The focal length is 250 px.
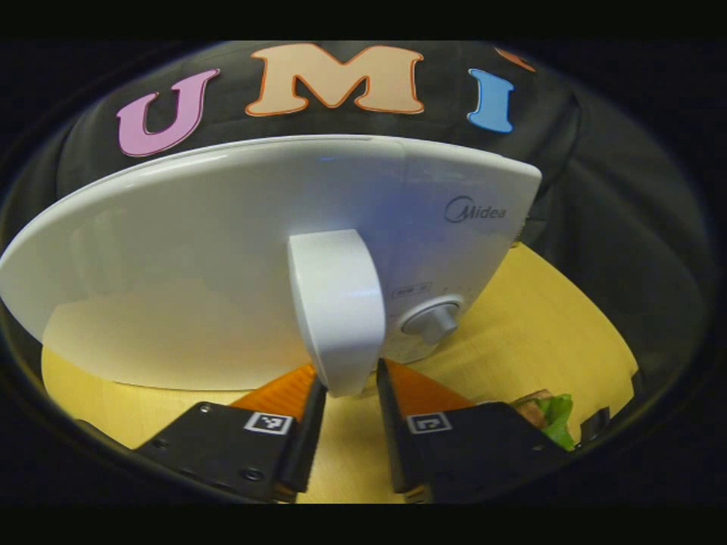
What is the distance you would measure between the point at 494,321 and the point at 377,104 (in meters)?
0.504

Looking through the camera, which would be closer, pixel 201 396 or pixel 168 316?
pixel 168 316

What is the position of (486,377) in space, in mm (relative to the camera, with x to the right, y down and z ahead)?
(140, 133, 224)

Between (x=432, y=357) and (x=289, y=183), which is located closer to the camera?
(x=289, y=183)

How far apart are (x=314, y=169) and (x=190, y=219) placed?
0.045 m

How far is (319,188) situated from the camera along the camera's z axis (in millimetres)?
69

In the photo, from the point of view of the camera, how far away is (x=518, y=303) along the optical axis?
0.315 m

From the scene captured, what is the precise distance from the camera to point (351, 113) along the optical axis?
15.66 inches

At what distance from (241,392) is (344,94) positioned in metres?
0.569

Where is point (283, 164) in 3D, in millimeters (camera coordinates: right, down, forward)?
(-22, -35, 60)

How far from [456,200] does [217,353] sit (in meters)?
0.158

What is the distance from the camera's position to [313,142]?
0.198 feet

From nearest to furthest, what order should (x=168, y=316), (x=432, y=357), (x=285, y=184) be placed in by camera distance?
(x=285, y=184) → (x=168, y=316) → (x=432, y=357)

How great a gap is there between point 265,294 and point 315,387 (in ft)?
0.184

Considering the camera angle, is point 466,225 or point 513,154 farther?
point 513,154

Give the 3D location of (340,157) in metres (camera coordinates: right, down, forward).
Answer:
(-0.006, -0.038, 0.063)

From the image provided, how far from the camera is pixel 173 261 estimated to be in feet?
0.233

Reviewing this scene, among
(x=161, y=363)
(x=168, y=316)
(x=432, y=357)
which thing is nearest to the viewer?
(x=168, y=316)

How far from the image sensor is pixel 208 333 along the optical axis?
10.6 centimetres

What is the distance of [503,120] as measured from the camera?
0.390 m

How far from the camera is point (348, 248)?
76mm

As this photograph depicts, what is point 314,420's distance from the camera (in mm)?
79

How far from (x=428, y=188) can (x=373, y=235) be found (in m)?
0.028
